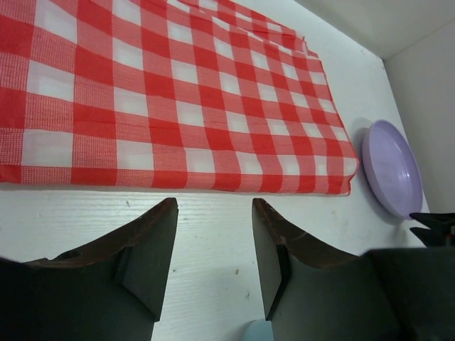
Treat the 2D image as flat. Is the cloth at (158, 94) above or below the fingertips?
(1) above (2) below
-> (1)
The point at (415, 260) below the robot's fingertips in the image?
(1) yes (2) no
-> (1)
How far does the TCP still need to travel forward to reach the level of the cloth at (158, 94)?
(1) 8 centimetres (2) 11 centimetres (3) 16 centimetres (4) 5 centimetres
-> (3)
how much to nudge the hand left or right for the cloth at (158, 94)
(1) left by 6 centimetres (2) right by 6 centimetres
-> (1)
